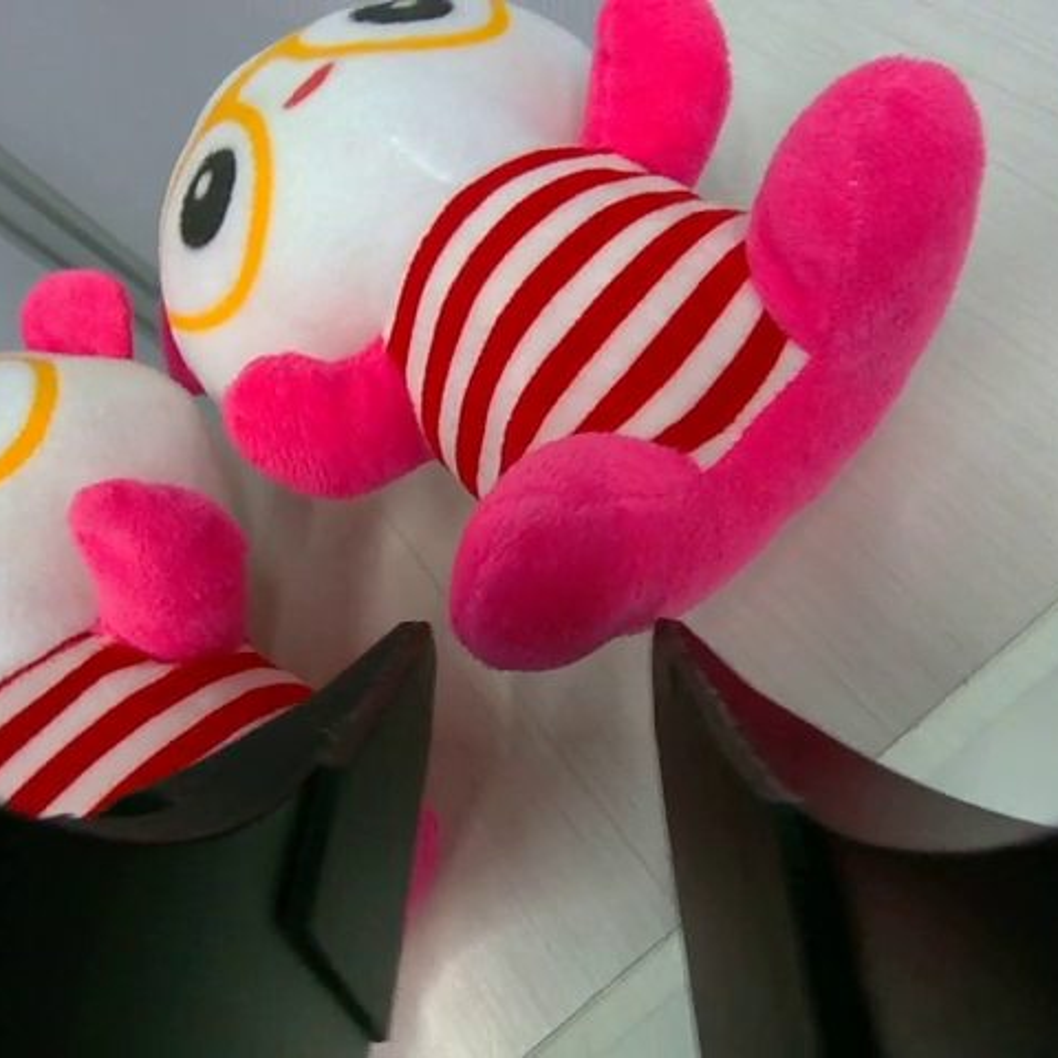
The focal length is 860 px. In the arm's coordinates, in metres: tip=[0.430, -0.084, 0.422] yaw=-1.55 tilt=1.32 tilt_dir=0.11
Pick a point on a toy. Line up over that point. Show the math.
Toy: at (441, 243)
Where the gripper would land: (539, 640)
Gap right in the image ≈ -0.011 m
Gap up in the image ≈ 0.072 m
Image right, in the arm's axes = (cos(yaw), sin(yaw)) = (cos(-1.55), sin(-1.55)) = (0.021, -1.000)
Image up, in the arm's axes = (-sin(yaw), cos(yaw)) = (1.000, 0.021)
Move = gap right × image right + gap up × image up = -0.011 × (0.021, -1.000) + 0.072 × (1.000, 0.021) = (0.072, 0.013) m
Target = tip + move = (0.430, -0.084) + (0.072, 0.013) = (0.502, -0.071) m
Length of the move = √(0.072² + 0.013²) = 0.073 m
Lined up before moving (within 0.02 m)? 0.073 ≥ 0.02, so no
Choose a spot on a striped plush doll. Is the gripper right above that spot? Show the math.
Striped plush doll: at (29, 549)
Where the gripper would land: (539, 640)
Gap right in the image ≈ -0.098 m
Gap up in the image ≈ 0.021 m
Image right, in the arm's axes = (cos(yaw), sin(yaw)) = (cos(-1.55), sin(-1.55)) = (0.021, -1.000)
Image up, in the arm's axes = (-sin(yaw), cos(yaw)) = (1.000, 0.021)
Move = gap right × image right + gap up × image up = -0.098 × (0.021, -1.000) + 0.021 × (1.000, 0.021) = (0.019, 0.098) m
Target = tip + move = (0.430, -0.084) + (0.019, 0.098) = (0.449, 0.014) m
Length of the move = √(0.019² + 0.098²) = 0.100 m
Lined up (within 0.02 m)? 0.100 ≥ 0.02, so no
